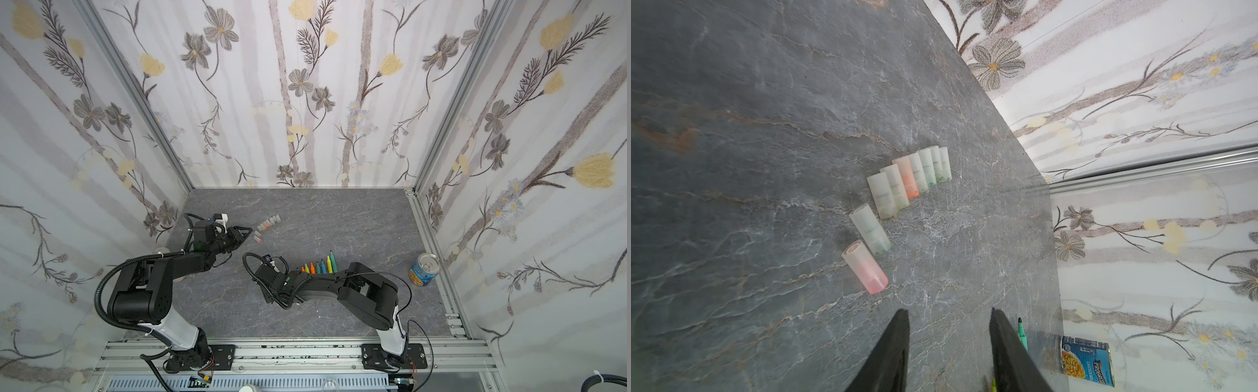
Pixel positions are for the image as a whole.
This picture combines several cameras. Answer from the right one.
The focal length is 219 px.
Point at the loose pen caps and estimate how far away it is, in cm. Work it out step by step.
Location: (899, 185)
Edges: (887, 166), (906, 206)
Size in pixels = sqrt((906 - 887)^2 + (206 - 166)^2) = 44 px
Physical size ≈ 3.6 cm
Distance = focal length * physical size / size in pixels = 219 * 3.6 / 44 = 17.9 cm
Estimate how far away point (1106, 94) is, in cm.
47.9
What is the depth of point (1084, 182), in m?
0.809
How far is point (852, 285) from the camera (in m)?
0.155
